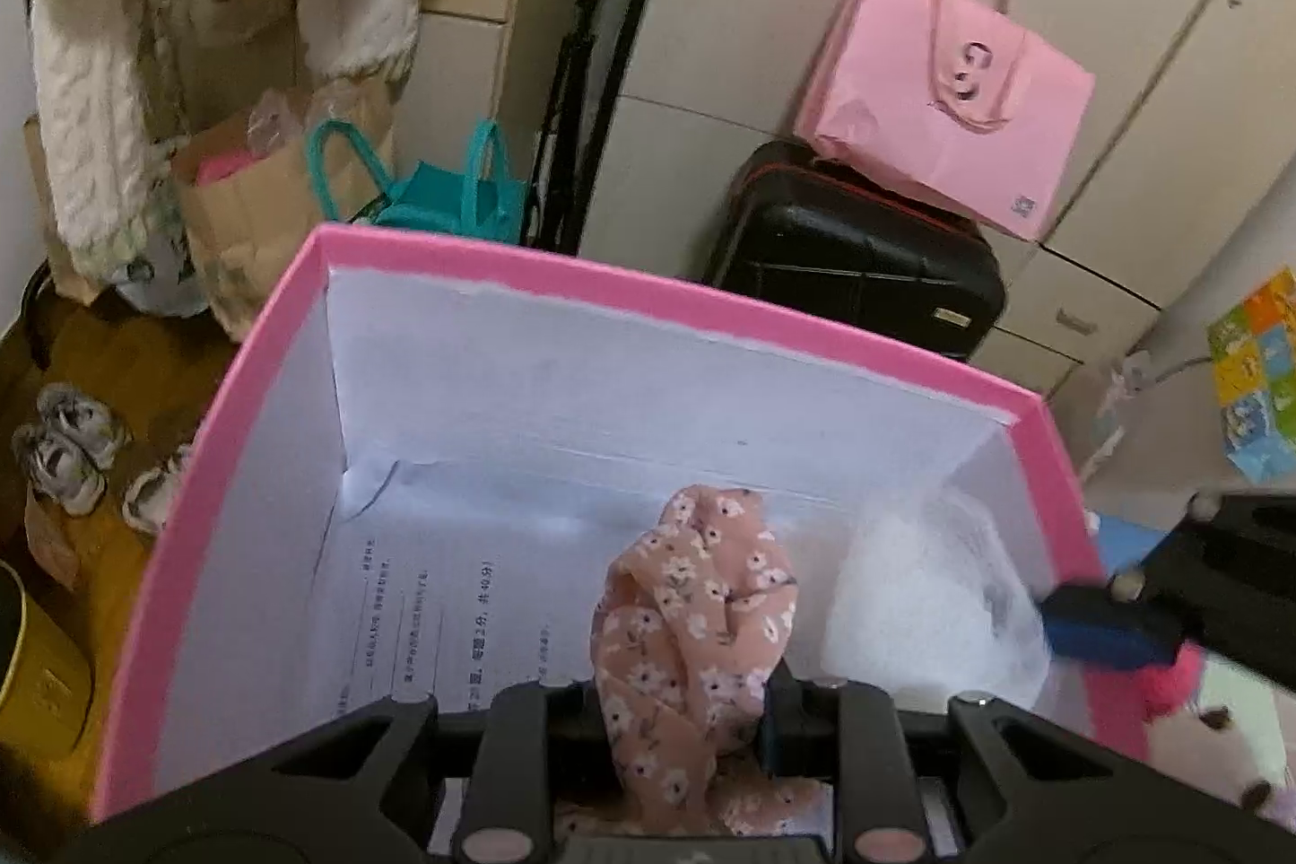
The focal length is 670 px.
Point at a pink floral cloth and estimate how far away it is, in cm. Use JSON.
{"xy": [694, 613], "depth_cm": 11.0}
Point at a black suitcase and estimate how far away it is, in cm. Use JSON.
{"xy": [814, 240], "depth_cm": 70.9}
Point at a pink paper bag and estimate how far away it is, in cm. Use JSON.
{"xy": [939, 98], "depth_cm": 63.1}
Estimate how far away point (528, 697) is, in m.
0.098
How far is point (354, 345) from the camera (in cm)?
15.8
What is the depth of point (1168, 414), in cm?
97.5
